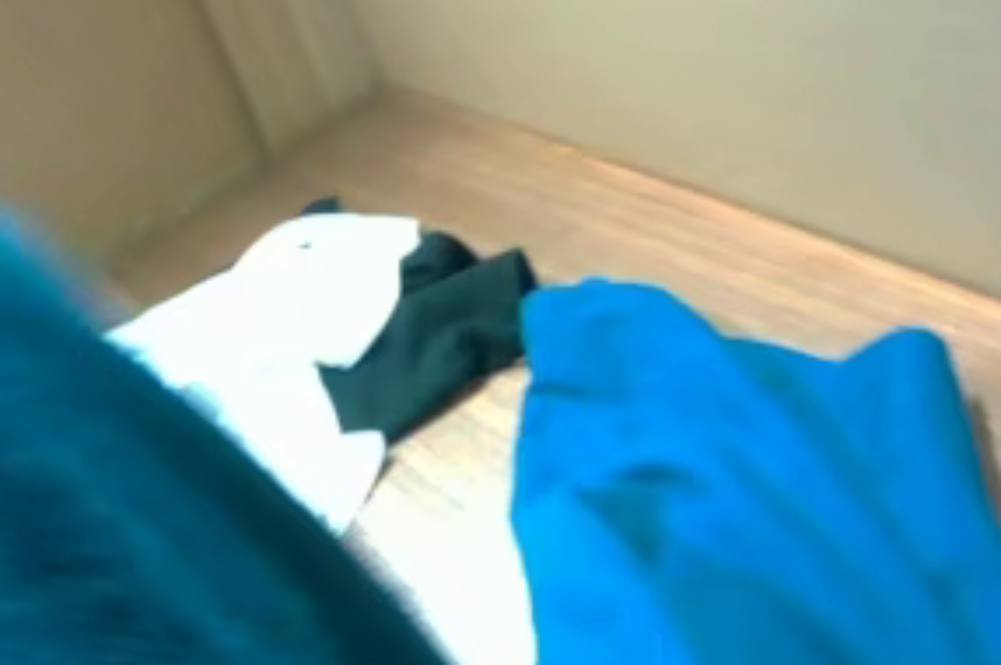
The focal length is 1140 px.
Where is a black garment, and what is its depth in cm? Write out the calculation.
Position in the image: (446, 344)
Edges: (373, 428), (503, 254)
Size in pixels = sqrt((503 - 373)**2 + (428 - 254)**2) = 217 px
True size ~ 12.0 cm
Distance = focal length * true size / size in pixels = 1140 * 12.0 / 217 = 63.0 cm
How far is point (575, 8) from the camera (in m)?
0.637
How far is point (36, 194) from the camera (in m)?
0.853
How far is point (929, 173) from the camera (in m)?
0.491
